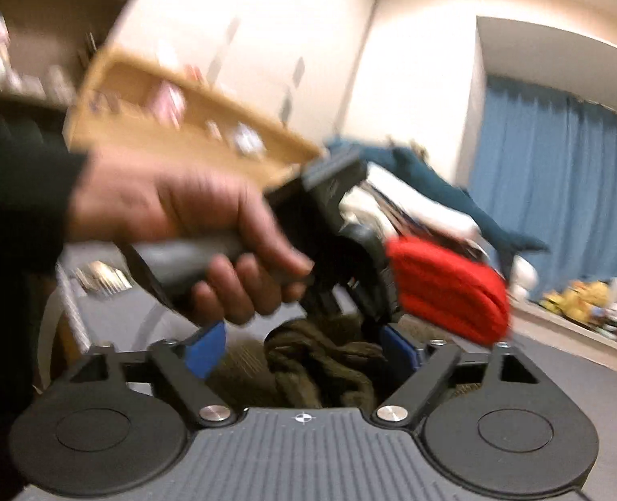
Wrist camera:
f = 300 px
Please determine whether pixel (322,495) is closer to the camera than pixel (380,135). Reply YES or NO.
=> YES
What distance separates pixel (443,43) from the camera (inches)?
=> 59.6
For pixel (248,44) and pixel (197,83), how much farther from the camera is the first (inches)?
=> 9.3
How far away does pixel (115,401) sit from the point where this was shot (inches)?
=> 2.1
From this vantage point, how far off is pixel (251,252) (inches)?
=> 7.4
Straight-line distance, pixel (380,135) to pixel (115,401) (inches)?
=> 75.6
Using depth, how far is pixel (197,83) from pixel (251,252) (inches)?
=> 45.8
